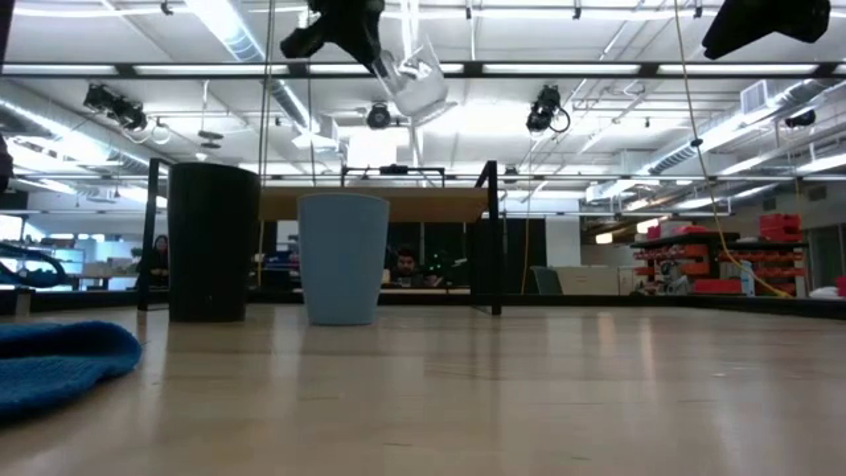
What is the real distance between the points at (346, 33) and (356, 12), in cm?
3.4
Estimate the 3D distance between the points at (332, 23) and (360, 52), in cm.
4.3
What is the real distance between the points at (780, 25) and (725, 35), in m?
0.054
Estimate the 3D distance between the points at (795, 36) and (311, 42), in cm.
50.4
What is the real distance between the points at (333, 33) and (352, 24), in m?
0.025
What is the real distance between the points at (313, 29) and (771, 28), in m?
0.457
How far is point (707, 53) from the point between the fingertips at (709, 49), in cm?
0.7
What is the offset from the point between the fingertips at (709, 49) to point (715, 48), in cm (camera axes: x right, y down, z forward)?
0.8, -0.3, 0.3
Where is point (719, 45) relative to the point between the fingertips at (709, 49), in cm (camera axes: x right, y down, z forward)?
1.0, -0.4, 0.2
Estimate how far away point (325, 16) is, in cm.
49.2
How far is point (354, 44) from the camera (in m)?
0.502
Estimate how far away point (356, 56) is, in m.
0.503
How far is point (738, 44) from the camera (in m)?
0.363
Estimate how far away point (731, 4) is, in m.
0.344
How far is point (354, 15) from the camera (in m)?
0.472
